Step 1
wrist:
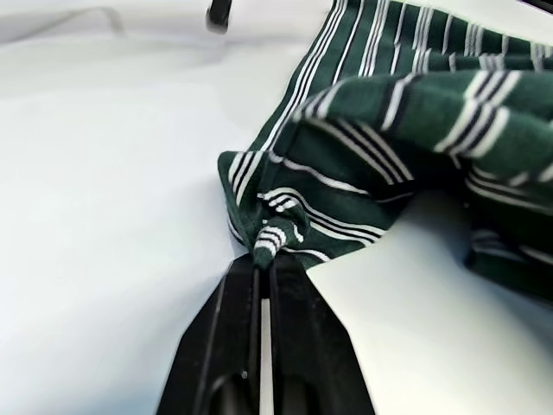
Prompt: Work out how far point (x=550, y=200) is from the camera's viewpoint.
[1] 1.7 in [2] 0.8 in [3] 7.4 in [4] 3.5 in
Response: 4

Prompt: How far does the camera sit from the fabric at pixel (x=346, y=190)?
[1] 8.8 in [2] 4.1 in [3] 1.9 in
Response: 2

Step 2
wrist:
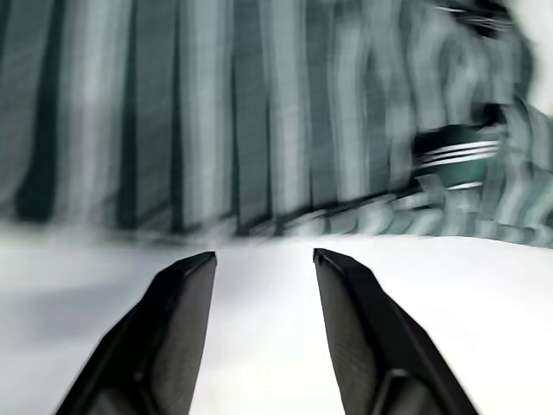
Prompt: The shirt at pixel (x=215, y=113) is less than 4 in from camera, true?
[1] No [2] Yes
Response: 1

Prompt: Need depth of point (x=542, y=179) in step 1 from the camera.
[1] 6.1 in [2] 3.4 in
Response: 2

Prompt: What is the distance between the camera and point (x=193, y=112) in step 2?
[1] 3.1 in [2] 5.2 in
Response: 2

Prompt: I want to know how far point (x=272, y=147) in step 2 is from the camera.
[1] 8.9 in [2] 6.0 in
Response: 2

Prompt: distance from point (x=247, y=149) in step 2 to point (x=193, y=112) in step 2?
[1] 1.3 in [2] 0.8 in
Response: 1

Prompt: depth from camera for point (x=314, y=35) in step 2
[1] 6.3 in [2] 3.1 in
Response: 1

